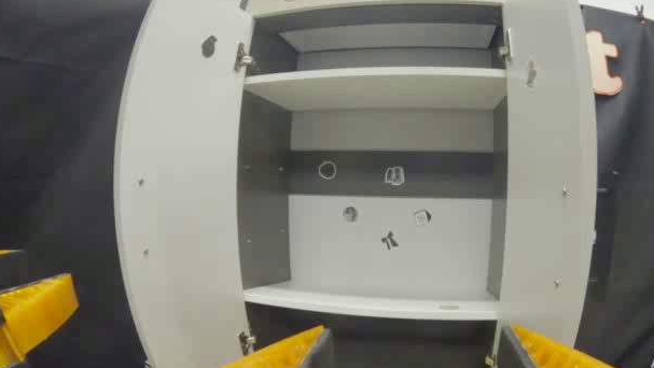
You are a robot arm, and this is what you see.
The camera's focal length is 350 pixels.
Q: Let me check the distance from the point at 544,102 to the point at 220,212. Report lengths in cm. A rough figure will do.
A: around 52cm
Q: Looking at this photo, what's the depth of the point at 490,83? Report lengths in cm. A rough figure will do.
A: around 52cm
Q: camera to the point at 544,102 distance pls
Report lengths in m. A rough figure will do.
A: around 0.31m
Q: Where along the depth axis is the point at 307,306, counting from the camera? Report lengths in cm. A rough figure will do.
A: around 56cm
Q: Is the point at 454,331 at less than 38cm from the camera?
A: no
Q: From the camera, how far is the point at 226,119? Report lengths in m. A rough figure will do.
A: around 0.59m
